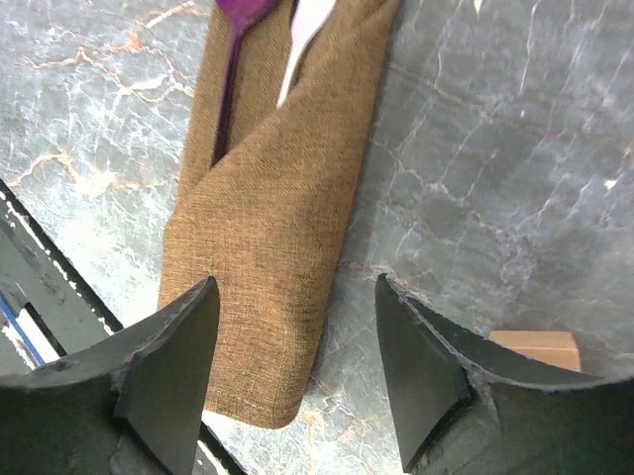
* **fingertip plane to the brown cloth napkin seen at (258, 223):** 3.0 centimetres
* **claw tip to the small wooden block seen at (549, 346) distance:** 8.1 centimetres
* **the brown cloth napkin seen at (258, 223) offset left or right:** left: 1.5 centimetres
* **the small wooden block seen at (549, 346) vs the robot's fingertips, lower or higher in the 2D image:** lower
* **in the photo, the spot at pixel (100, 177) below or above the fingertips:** above
